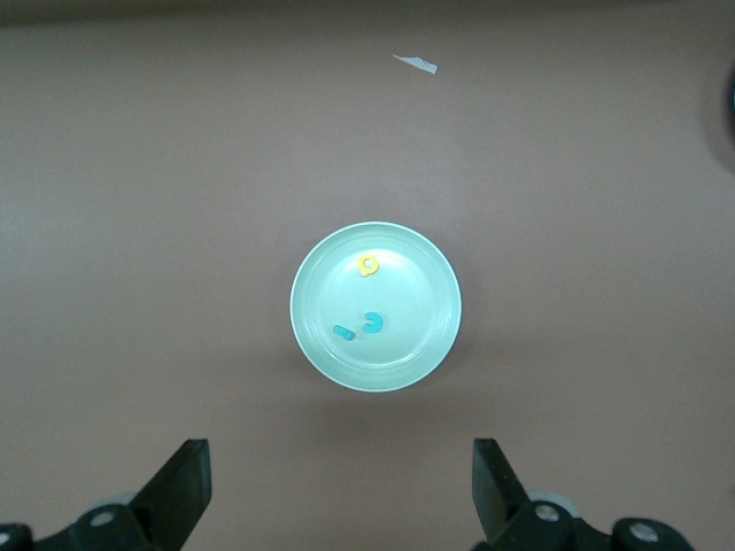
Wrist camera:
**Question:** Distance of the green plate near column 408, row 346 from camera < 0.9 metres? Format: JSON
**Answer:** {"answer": true}

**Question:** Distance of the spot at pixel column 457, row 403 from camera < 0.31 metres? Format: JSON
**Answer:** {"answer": false}

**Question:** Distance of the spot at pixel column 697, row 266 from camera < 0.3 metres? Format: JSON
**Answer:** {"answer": false}

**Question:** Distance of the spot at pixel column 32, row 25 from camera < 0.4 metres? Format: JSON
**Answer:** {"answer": false}

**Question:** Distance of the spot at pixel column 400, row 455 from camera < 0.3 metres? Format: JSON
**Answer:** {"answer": false}

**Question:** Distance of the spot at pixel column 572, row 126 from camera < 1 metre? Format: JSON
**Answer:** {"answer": true}

